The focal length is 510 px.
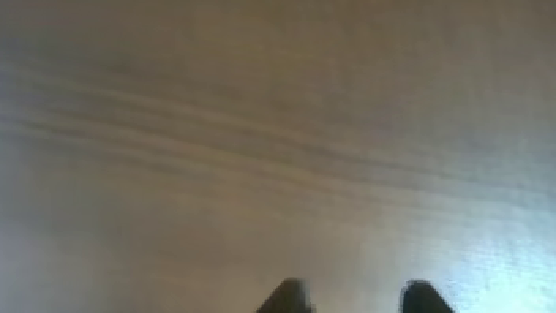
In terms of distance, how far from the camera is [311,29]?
0.25m

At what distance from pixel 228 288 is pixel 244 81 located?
0.388 feet

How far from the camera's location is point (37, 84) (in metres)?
0.28

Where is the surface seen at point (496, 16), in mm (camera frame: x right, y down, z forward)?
(105, -67, 230)

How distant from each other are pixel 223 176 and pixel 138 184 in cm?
4.6

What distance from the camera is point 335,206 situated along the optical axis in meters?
0.27

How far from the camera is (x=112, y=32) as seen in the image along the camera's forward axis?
26.3 cm

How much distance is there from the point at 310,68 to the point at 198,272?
13.1 cm

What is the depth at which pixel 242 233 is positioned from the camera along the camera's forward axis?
288mm

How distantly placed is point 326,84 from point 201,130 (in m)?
0.07

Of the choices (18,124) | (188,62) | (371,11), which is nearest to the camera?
(371,11)

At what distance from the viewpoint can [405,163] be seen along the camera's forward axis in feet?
0.86

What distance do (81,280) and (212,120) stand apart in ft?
0.40

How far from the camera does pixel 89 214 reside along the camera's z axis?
298 mm

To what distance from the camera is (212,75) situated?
26.2 centimetres

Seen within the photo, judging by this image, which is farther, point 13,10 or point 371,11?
point 13,10

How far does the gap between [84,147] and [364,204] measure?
149 millimetres

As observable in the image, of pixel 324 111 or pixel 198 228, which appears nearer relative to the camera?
pixel 324 111

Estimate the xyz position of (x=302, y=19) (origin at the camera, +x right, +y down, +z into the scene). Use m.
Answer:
(0.012, -0.066, 0.246)

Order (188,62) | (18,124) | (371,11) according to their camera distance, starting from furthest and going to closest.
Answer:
(18,124)
(188,62)
(371,11)

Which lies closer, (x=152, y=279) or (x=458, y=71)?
(x=458, y=71)

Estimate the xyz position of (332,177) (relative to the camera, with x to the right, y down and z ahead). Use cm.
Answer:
(2.9, 1.1, 27.0)

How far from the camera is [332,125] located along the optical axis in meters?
0.26
